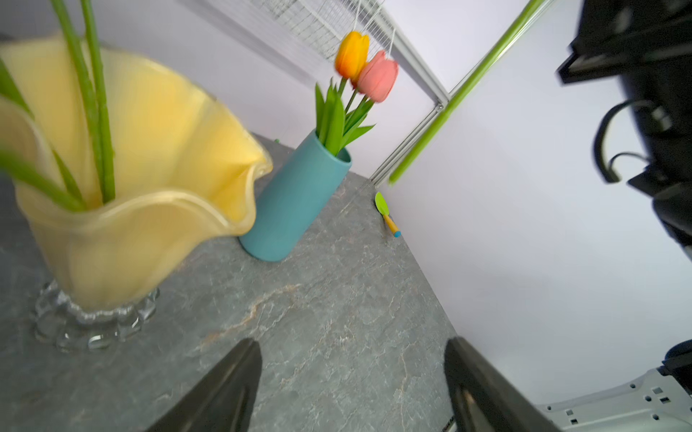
Query: Does the vase at (301, 188) lie left or right of the jaws?
Result: It's left for the vase at (301, 188).
Query: The orange tulip at (351, 56) within 16 cm of the fingers' ends?
Result: No
Query: Would the vase at (301, 188) remain out ahead of the end effector after it moves 16 cm forward?
Result: Yes
